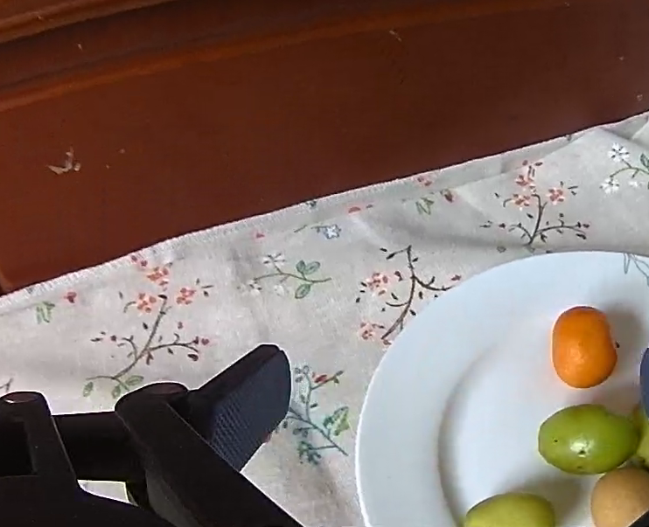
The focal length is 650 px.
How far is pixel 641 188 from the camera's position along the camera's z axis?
13.09 inches

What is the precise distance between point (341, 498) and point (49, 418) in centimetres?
16.5

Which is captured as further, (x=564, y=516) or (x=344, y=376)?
(x=344, y=376)

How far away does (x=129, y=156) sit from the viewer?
0.944ft

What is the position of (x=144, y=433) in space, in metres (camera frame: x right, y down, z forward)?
(-0.027, 0.025, 0.092)

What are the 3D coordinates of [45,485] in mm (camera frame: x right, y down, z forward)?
(-37, 29, 76)

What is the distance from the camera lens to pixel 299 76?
28.5 centimetres

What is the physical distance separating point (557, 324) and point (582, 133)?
15.3cm

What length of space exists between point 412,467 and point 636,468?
0.268ft

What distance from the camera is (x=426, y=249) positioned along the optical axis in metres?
0.309

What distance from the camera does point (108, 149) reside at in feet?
0.927

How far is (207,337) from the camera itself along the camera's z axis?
11.62 inches

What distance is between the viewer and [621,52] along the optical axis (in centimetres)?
32.7

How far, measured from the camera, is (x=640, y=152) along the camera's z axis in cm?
34.0

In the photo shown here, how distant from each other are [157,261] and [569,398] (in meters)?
0.204

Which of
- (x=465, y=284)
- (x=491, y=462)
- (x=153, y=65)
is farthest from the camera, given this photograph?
(x=465, y=284)

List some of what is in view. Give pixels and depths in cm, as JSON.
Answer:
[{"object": "dark red-brown wooden cabinet", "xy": [325, 82], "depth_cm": 29.1}, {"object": "green fruit", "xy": [586, 439], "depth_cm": 21.4}]

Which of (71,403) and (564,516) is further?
(71,403)
